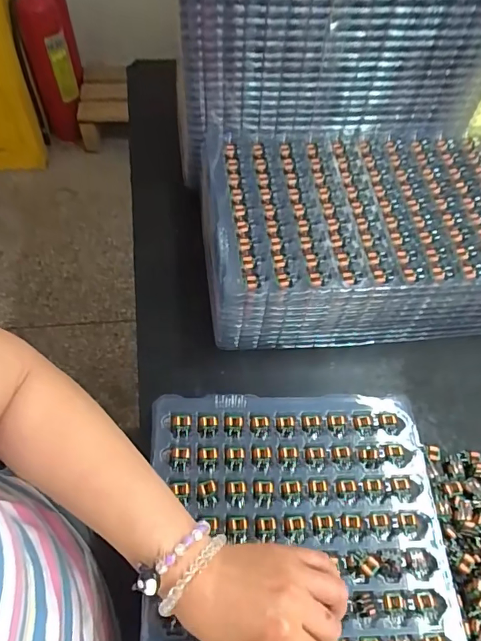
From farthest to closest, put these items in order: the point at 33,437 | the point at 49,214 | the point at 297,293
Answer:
the point at 49,214, the point at 297,293, the point at 33,437

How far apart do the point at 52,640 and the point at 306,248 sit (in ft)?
1.28

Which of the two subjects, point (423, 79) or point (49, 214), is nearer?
point (423, 79)

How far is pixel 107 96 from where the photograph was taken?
1.75 m

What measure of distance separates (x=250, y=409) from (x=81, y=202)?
1.48m

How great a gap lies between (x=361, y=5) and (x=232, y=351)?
33.2 cm

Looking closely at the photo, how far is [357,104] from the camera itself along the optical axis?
54.8 cm

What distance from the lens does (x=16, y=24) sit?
1748 mm

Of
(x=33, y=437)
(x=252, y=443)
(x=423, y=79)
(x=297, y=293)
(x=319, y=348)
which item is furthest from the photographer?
(x=423, y=79)

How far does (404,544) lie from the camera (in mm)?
337

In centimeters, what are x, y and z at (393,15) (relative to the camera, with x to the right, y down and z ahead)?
(14.2, -27.6, 48.4)

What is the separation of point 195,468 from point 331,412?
0.14m

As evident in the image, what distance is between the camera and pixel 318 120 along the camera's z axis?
55.5 cm

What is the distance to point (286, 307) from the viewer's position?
0.43m

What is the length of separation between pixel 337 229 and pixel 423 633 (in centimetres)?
36.8

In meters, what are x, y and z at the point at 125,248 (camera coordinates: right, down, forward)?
(-0.378, -0.219, 1.549)

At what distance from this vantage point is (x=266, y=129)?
55.2cm

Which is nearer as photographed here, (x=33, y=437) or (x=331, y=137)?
(x=33, y=437)

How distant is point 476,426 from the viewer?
0.43 meters

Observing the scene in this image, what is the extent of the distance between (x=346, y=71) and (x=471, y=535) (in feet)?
1.53

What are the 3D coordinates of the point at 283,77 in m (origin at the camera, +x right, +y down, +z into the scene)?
(0.043, -0.239, 0.514)

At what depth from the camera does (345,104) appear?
1.786 feet
